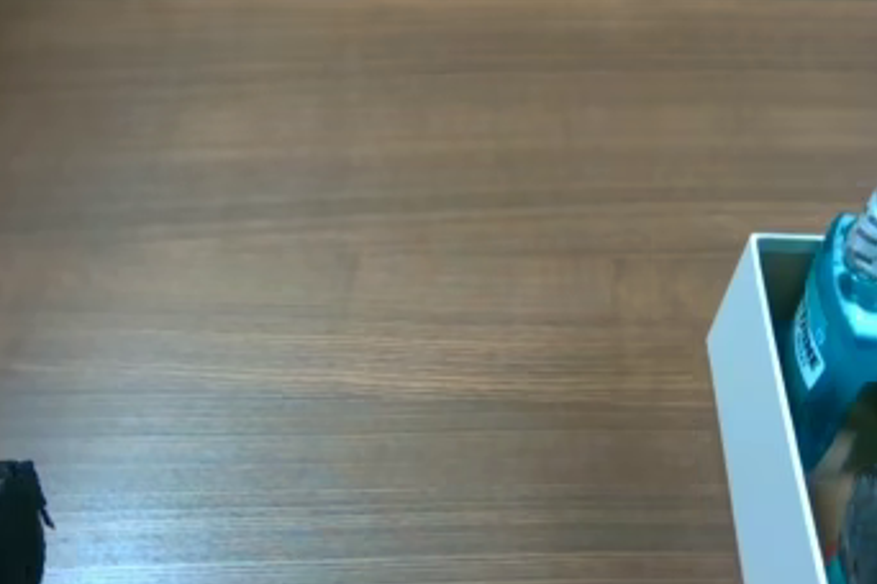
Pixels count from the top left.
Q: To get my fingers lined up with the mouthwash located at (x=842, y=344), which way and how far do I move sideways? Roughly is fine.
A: 17 centimetres to the right
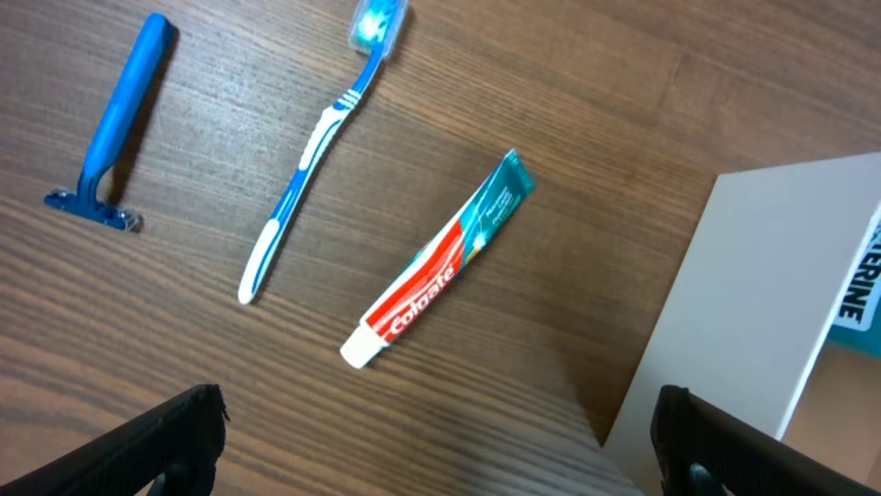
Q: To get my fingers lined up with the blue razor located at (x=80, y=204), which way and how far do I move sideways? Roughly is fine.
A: 18 centimetres to the left
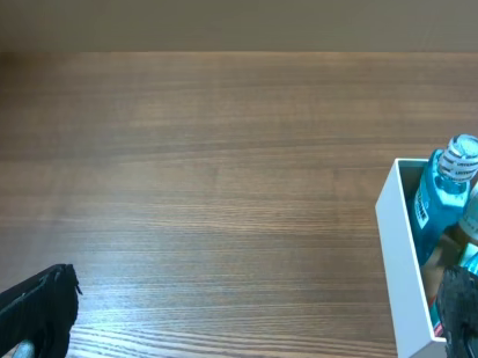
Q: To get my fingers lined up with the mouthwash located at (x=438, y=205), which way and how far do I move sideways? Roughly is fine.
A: 17 centimetres to the right
